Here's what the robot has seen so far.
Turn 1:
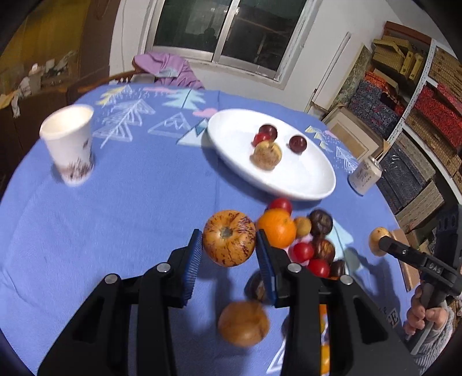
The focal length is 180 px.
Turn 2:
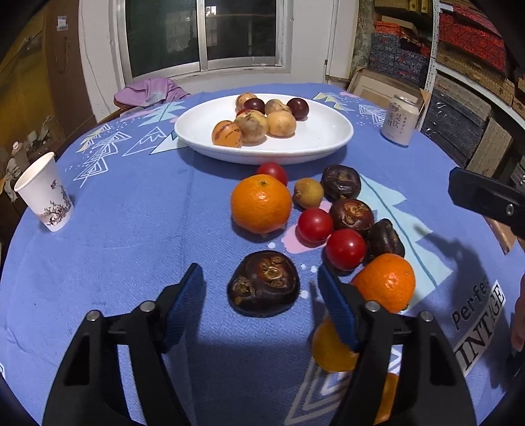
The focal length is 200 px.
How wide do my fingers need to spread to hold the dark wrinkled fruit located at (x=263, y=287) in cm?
4 centimetres

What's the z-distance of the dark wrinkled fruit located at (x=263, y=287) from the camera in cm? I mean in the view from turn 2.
11 centimetres

